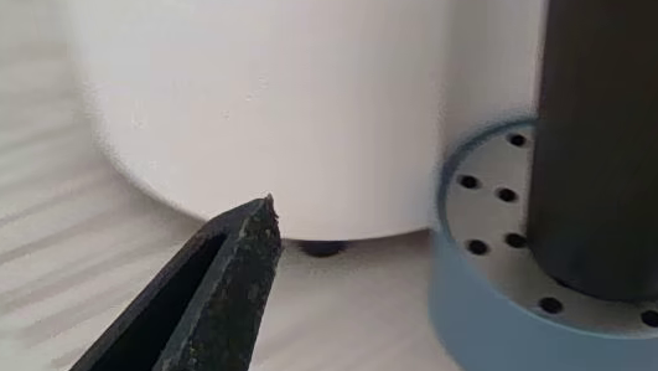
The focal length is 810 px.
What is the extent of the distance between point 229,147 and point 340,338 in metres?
0.081

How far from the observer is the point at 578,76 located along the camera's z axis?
8.50 inches

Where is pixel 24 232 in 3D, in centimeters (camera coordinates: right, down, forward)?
(-12.0, 2.0, 35.9)

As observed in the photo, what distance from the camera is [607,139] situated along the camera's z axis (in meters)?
0.219

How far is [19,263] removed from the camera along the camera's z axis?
0.346 meters

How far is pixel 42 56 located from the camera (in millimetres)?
458

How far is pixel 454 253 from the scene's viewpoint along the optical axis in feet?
0.900

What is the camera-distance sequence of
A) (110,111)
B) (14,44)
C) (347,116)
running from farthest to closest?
(14,44) > (110,111) > (347,116)

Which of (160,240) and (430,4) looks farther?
(160,240)

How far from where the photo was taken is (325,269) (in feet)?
1.109

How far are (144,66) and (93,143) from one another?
0.109 meters

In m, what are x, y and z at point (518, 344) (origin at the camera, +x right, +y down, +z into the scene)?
(0.063, 0.053, 0.263)

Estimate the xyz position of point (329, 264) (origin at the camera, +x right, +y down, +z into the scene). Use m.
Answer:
(0.001, 0.033, 0.340)

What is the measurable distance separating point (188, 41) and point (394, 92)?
2.69 inches

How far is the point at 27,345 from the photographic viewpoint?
1.035 ft

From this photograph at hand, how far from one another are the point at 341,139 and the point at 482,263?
0.067 metres

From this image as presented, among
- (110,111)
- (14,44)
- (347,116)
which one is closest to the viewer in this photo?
(347,116)

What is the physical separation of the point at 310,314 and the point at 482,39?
124 millimetres

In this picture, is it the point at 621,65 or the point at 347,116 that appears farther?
the point at 347,116

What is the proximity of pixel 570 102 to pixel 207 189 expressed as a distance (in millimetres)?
154

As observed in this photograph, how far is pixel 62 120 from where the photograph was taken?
41.6 cm

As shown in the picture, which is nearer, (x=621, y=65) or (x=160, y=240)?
(x=621, y=65)

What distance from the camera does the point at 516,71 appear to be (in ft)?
1.033
